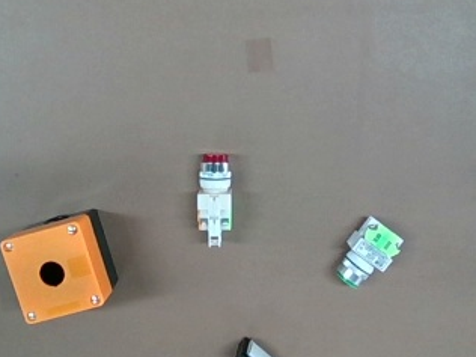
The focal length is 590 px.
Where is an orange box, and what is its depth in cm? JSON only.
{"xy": [61, 267], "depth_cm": 51.2}
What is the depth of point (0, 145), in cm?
54.5
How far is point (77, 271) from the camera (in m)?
0.497
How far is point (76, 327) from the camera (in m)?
0.571
